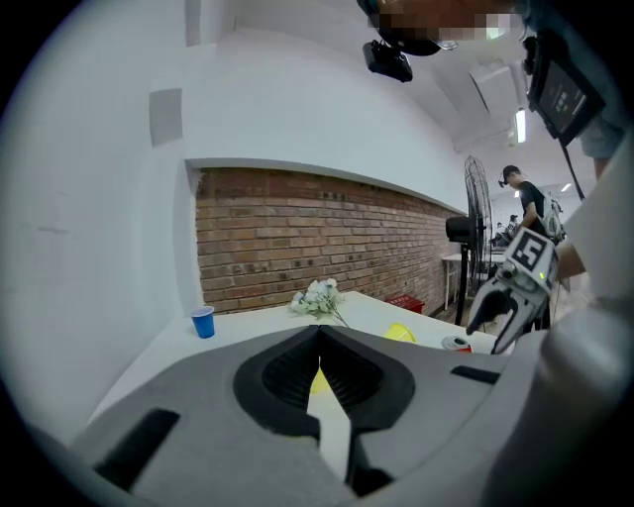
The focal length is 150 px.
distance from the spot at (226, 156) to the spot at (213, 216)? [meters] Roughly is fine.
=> Roughly 0.29 m
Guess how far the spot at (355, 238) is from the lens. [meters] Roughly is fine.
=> Roughly 1.01 m
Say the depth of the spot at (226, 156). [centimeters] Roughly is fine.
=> Roughly 53 cm
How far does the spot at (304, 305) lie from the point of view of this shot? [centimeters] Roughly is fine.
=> Roughly 49 cm
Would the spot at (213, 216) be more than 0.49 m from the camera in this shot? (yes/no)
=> Yes
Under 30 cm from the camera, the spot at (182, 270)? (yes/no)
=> No
